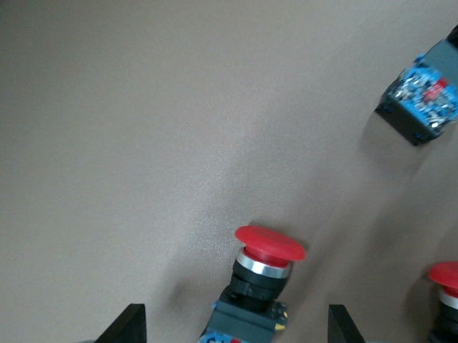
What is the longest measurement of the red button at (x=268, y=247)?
Around 1.4 inches
